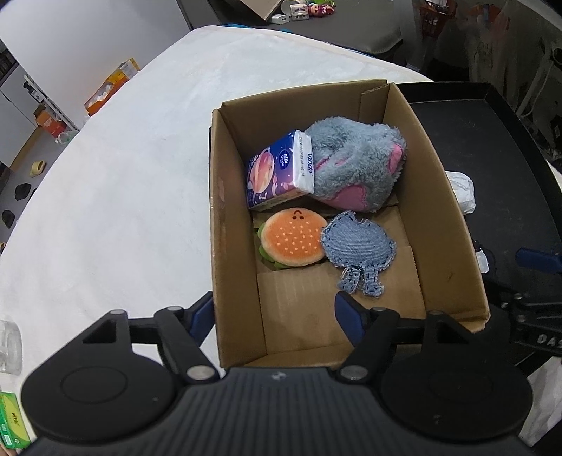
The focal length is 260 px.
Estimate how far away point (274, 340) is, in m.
0.21
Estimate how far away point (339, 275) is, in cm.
21.5
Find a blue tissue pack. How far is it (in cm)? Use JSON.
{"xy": [278, 171], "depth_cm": 20.3}
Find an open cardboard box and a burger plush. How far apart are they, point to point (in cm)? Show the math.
Open cardboard box: pixel (439, 196), depth: about 15.2 cm
Burger plush: pixel (293, 241), depth: about 20.9 cm
Difference in the image plane: about 10.2 cm
Depth difference = 20.9 - 15.2 = 5.7 cm
Straight-line distance = sqrt(difference in the image plane^2 + depth difference^2) = sqrt(10.2^2 + 5.7^2) = 11.7 cm
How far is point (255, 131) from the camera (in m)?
0.22
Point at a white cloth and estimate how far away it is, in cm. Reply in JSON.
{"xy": [123, 175], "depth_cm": 34.0}
